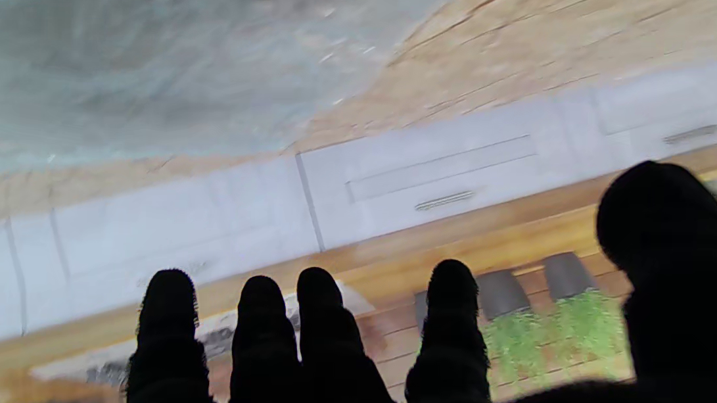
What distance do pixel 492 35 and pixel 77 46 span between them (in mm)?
259

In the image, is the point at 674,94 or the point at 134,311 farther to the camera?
the point at 674,94

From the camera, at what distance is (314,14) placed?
18.8 centimetres

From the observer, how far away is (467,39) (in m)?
0.26

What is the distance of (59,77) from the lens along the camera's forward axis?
177mm

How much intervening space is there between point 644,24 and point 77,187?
1.805 feet

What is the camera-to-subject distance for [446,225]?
466 millimetres

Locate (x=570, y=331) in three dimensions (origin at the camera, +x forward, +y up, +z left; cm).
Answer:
(43.0, -14.9, -24.1)

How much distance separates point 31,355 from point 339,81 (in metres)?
0.45

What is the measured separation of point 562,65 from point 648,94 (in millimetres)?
228

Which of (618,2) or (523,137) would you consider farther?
(523,137)

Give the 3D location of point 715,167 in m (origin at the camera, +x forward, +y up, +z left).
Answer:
(0.491, 0.044, -0.463)

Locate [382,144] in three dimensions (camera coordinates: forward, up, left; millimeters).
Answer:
(459, 72, -29)

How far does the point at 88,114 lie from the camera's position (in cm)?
21.8

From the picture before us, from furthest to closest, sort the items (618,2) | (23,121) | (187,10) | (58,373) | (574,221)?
(574,221) → (58,373) → (618,2) → (23,121) → (187,10)

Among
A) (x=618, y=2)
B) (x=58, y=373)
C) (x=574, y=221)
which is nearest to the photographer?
(x=618, y=2)

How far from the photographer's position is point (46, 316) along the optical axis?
385mm

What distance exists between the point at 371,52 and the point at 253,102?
0.10 meters

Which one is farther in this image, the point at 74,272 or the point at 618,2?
the point at 74,272

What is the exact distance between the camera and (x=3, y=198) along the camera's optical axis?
31.7 cm

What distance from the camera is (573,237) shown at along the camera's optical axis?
0.46m

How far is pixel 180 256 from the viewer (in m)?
0.42

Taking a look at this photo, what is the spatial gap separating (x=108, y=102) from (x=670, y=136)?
638mm
